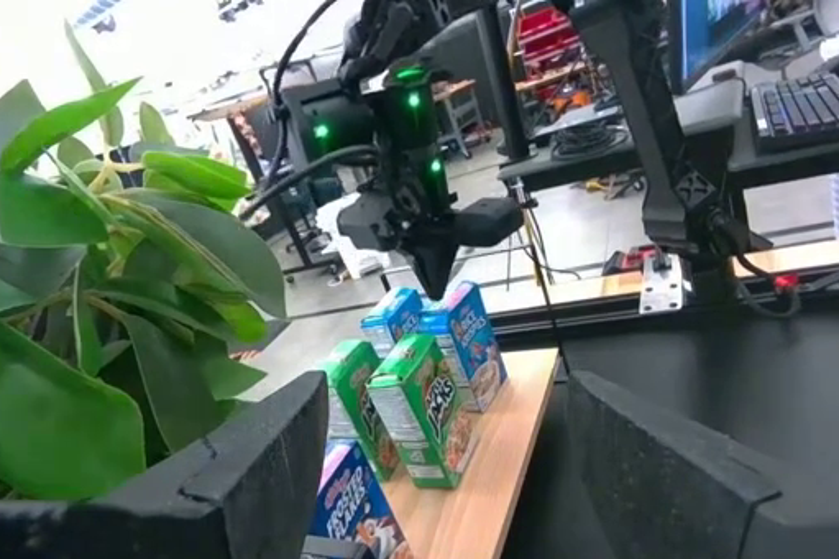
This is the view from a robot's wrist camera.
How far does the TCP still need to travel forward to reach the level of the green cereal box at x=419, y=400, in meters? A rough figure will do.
Around 0.30 m
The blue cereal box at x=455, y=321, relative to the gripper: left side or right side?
Right
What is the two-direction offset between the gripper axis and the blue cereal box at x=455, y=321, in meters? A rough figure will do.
0.04 m right, 0.15 m down
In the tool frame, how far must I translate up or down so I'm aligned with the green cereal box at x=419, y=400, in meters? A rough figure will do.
0.18 m down
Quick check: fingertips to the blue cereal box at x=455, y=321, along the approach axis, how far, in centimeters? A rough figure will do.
Around 40 cm
